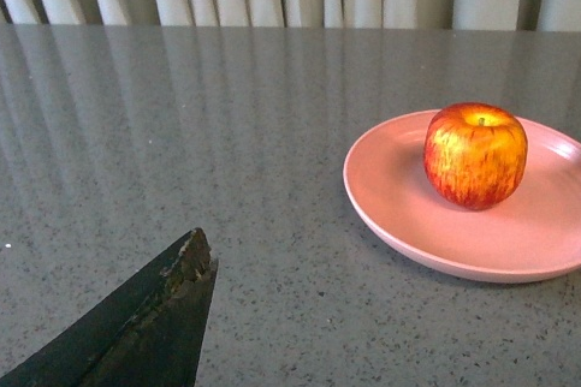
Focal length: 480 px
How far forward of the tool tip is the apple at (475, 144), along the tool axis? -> About 0.187 m.
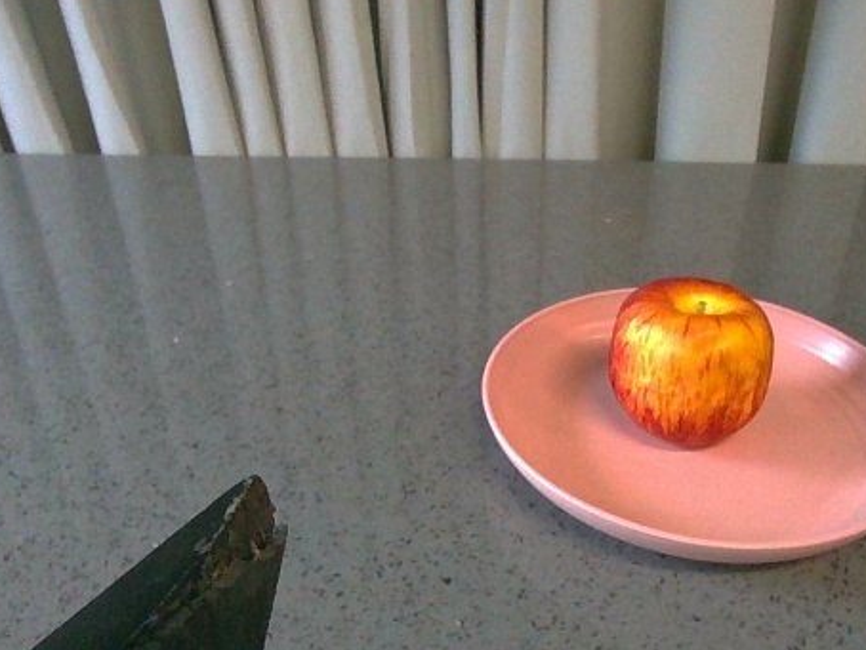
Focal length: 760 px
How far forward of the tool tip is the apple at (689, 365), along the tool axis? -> About 0.183 m.
